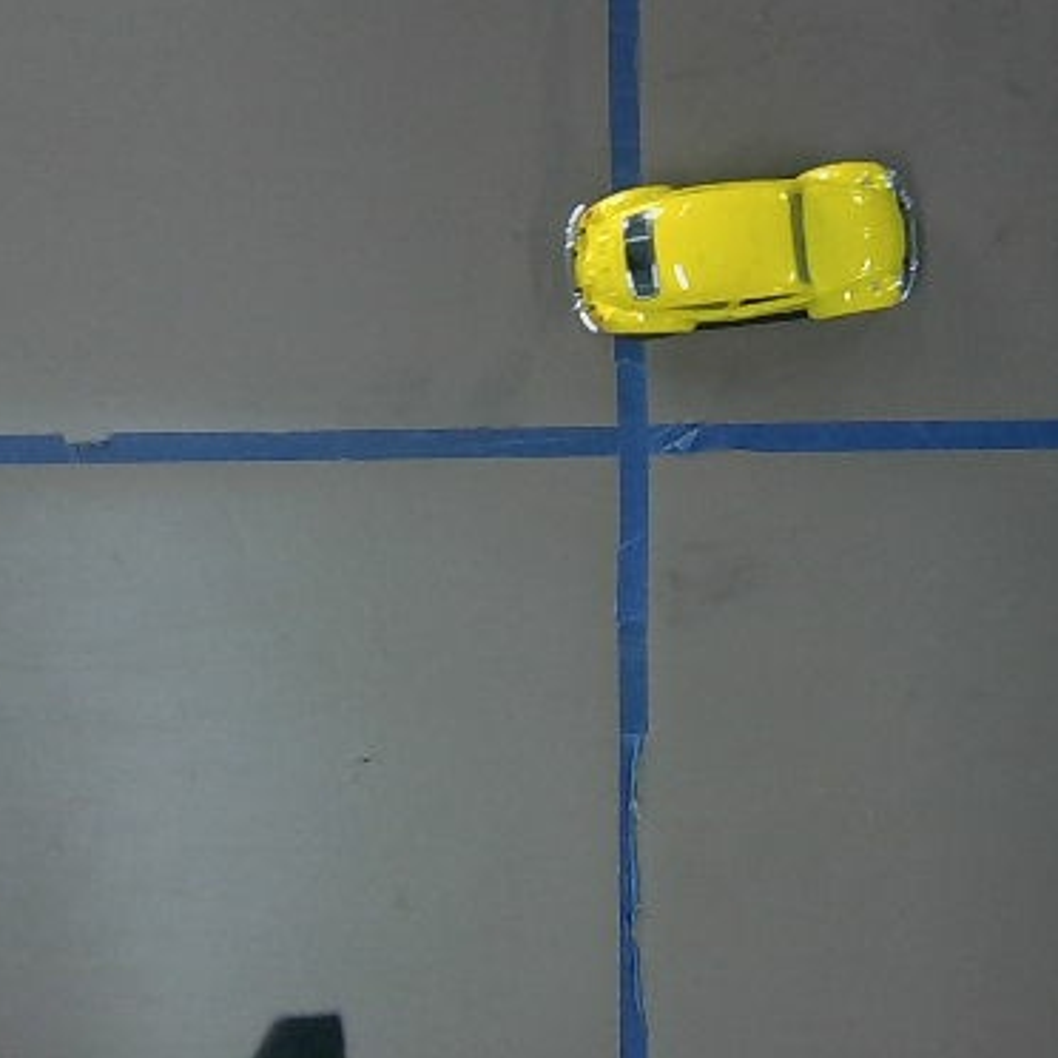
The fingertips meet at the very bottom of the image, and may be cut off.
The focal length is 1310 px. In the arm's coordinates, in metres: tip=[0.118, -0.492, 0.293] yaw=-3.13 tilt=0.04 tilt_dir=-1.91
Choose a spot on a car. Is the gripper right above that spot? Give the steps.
Car: pixel (817, 246)
Where the gripper would land: (669, 682)
Gap right in the image ~ 0.048 m
Gap up in the image ~ 0.142 m
Image right, in the arm's axes = (cos(yaw), sin(yaw)) = (cos(-3.13), sin(-3.13)) = (-1.000, -0.012)
Image up, in the arm's axes = (-sin(yaw), cos(yaw)) = (0.012, -1.000)
Move = gap right * image right + gap up * image up = 0.048 * (-1.000, -0.012) + 0.142 * (0.012, -1.000) = (-0.046, -0.143) m
Goal = tip + move = (0.118, -0.492) + (-0.046, -0.143) = (0.072, -0.635) m
Distance to move = sqrt((-0.046)**2 + (-0.143)**2) = 0.150 m
Lined up (within 0.02 m)? 0.150 >= 0.02, so no
